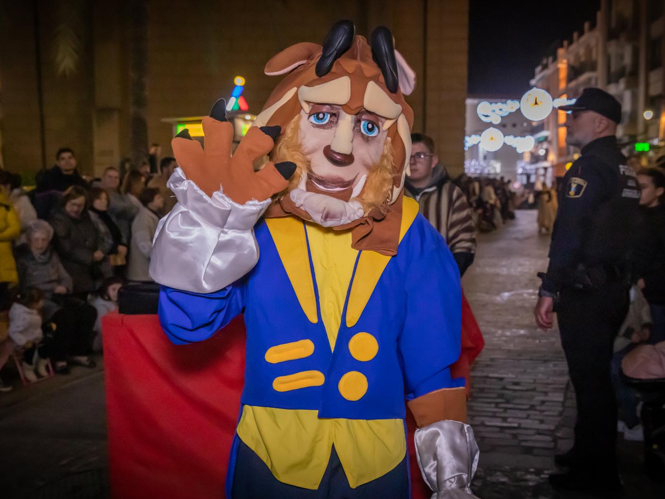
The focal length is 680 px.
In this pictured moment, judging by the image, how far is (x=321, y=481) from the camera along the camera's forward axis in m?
1.85

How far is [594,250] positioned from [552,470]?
148 centimetres

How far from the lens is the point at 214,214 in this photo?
1689 mm

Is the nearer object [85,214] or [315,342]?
[315,342]

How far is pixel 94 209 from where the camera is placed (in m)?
6.86

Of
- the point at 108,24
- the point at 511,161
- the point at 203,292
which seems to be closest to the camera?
the point at 203,292

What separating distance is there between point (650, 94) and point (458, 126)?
21.6 metres

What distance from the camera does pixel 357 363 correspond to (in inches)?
74.4

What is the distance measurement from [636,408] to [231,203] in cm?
394

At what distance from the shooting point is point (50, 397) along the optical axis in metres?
5.49

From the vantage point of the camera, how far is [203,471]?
98.1 inches

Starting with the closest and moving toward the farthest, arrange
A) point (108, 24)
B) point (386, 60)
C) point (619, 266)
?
point (386, 60), point (619, 266), point (108, 24)

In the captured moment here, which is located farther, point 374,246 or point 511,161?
point 511,161

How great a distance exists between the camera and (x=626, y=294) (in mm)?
3625

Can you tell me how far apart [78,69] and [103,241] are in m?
10.2

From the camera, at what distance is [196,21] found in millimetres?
16305

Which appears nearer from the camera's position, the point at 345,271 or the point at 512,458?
the point at 345,271

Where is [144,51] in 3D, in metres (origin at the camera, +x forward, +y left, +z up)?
(11.44, 3.16, 3.34)

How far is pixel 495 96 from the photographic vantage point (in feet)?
221

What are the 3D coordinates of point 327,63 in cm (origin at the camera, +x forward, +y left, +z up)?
(200, 2, 55)

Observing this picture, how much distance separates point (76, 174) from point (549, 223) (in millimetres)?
16163

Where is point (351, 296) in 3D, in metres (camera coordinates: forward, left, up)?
(1.91, -0.05, -0.13)

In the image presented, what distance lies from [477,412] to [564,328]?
1728 millimetres
